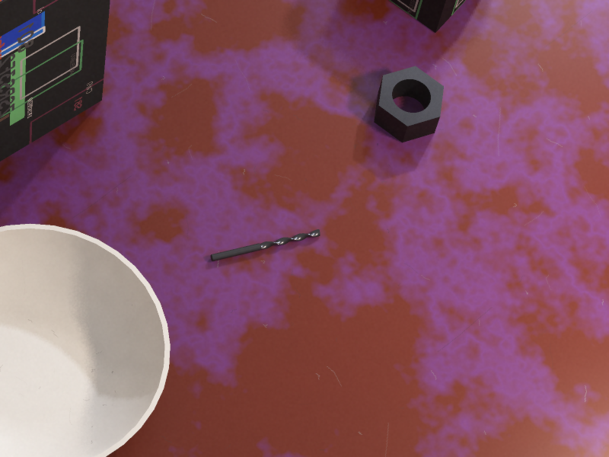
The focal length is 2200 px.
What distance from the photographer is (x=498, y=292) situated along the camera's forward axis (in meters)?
1.32

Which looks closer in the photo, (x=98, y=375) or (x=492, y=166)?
(x=98, y=375)

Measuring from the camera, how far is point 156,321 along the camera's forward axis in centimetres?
125.3

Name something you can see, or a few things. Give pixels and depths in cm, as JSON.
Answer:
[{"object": "nut", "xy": [416, 90], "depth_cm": 137.3}]

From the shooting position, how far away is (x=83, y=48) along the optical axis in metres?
1.28

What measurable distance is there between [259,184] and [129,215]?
8.3 cm

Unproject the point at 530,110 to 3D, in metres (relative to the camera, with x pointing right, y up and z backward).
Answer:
(0.143, 0.075, -1.389)

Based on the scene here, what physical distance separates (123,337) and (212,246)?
86 millimetres

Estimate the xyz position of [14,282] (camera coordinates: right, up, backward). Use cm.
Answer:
(-16.8, -3.2, -127.7)

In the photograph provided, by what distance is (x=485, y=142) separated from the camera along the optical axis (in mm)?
1373

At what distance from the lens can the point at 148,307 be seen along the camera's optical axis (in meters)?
1.26

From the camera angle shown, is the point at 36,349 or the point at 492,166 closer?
the point at 36,349

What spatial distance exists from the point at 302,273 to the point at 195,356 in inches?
3.35

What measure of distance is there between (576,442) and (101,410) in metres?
0.28

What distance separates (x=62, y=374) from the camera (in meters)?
1.26

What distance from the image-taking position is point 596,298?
133.1 cm

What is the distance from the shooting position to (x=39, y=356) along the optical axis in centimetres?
126.4
